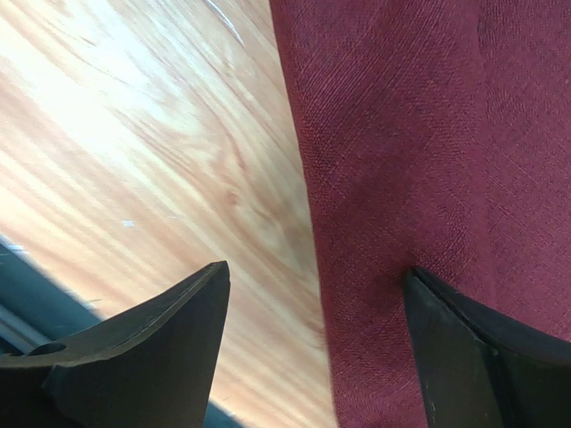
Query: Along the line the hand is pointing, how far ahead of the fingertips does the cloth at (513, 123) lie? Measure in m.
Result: 0.057
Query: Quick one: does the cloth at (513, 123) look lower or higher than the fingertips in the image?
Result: higher
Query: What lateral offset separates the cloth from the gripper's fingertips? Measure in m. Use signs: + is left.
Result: -0.080
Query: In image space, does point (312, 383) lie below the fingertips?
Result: yes
